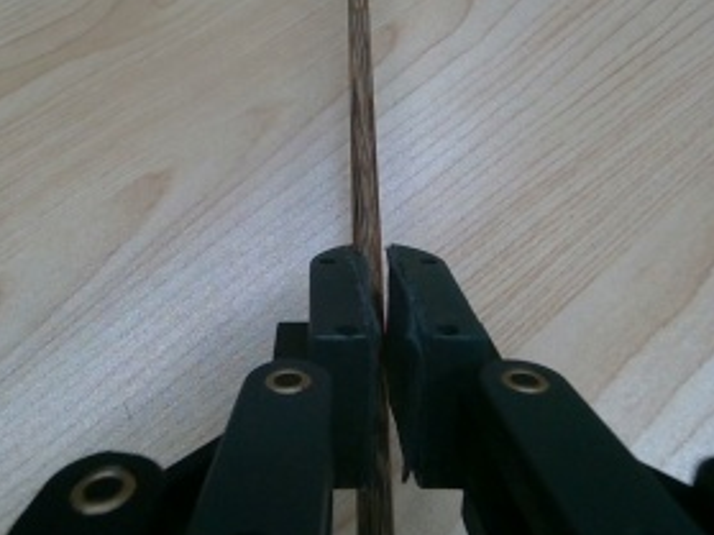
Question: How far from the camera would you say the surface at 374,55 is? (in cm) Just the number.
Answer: 16.7

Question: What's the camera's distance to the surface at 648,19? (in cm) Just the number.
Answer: 18.1

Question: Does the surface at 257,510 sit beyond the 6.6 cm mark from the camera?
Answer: No

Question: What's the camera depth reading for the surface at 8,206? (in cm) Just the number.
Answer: 13.8

